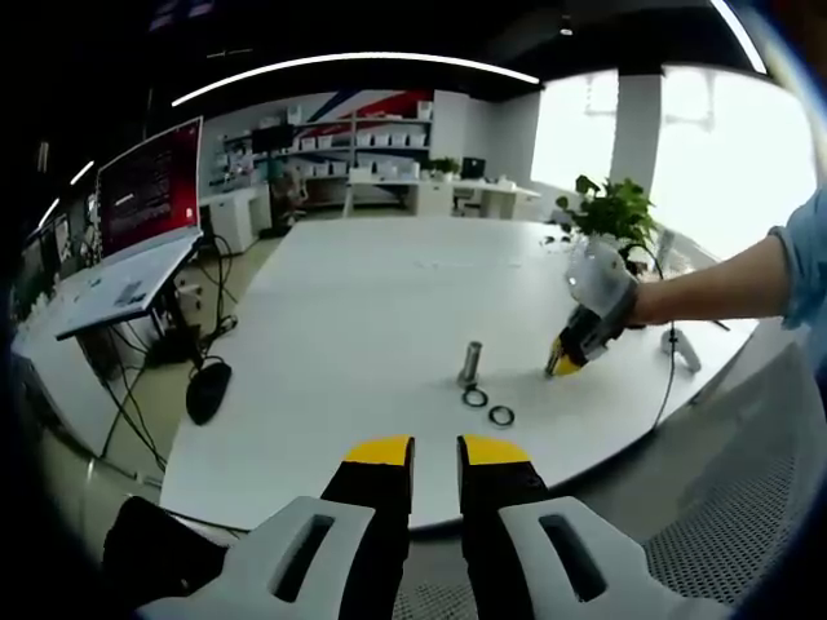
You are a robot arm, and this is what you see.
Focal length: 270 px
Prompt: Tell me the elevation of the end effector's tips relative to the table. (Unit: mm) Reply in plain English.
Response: I'd estimate 175 millimeters.

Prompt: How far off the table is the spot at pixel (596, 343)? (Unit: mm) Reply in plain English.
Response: Its height is 99 millimeters.

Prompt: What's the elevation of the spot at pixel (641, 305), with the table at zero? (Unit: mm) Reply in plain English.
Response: It's 168 millimeters up.

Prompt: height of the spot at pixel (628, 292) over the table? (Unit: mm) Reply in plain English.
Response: Its height is 183 millimeters.

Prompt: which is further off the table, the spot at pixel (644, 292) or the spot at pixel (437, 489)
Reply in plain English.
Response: The spot at pixel (644, 292) is higher.

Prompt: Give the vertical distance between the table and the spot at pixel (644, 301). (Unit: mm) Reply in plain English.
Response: Its height is 173 millimeters.

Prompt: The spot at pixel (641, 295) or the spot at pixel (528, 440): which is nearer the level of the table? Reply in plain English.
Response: The spot at pixel (528, 440) is lower.

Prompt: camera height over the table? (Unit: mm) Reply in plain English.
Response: The camera is at 285 millimeters.

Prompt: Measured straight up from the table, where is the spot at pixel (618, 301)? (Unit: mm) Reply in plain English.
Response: It's 169 millimeters up.

